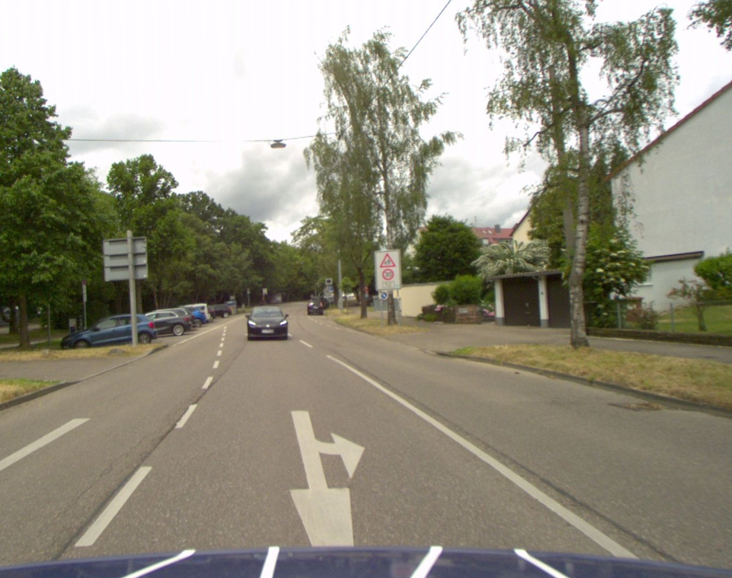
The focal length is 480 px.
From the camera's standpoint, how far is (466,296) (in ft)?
92.1

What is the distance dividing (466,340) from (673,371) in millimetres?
9692

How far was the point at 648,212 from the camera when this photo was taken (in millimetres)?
24571

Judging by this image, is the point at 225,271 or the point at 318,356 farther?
the point at 225,271

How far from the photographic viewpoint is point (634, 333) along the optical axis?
1569cm

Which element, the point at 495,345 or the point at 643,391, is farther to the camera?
the point at 495,345

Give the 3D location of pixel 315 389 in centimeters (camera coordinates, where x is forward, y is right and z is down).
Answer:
(914, -105, 193)

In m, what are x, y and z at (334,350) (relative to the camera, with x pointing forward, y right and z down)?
(16.18, -1.20, 2.09)

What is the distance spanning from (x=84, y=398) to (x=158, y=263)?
29.3 m

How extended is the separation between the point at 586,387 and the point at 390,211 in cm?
1838

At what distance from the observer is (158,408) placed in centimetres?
753

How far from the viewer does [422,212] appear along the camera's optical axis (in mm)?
25986

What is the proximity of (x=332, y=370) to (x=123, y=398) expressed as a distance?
16.4ft

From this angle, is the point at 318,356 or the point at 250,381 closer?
the point at 250,381

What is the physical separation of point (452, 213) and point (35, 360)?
55.3 metres

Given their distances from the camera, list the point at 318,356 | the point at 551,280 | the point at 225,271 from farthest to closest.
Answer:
the point at 225,271 > the point at 551,280 > the point at 318,356

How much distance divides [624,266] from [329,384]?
36.0ft

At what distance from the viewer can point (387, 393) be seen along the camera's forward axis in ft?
28.9

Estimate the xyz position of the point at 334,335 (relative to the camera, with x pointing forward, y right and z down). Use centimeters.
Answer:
(2354, -176, 228)

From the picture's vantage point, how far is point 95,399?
8302 millimetres

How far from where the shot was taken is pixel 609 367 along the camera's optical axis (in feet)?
32.5

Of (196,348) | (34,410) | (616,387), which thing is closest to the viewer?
(34,410)

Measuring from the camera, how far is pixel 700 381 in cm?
836
